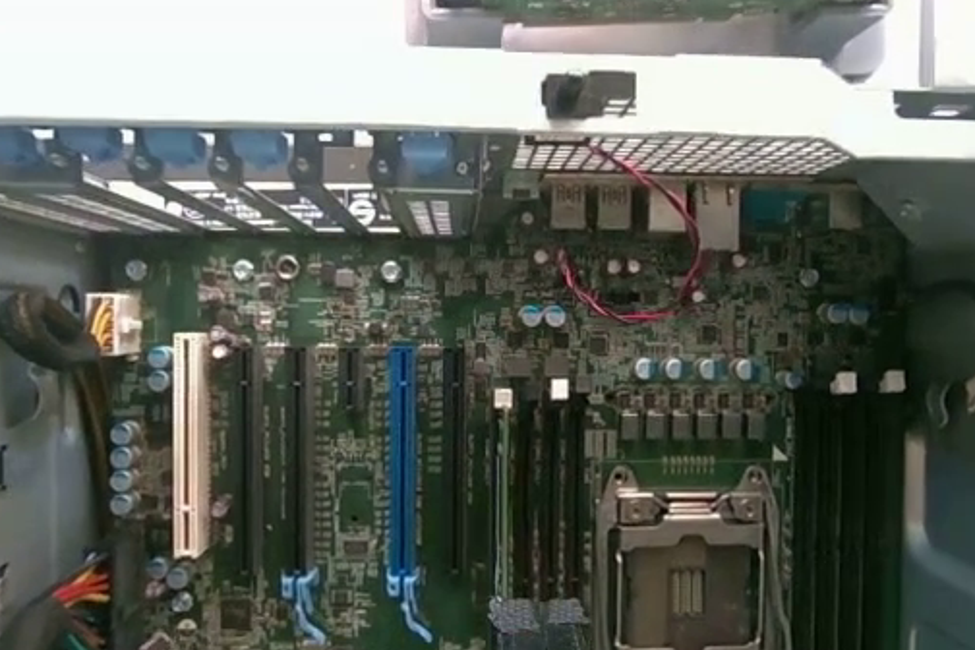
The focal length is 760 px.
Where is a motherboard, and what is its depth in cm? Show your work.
Location: (391, 447)
Opposite edges: (112, 503), (794, 443)
Apparent span = √((794 - 112)² + (503 - 443)²) = 685 px
Physical span ≈ 27.6 cm
Depth = focal length · physical span / apparent span = 760 · 27.6 / 685 = 30.6 cm
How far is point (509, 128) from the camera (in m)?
0.16
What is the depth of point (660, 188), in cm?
28.1
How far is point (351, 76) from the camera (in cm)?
15.7
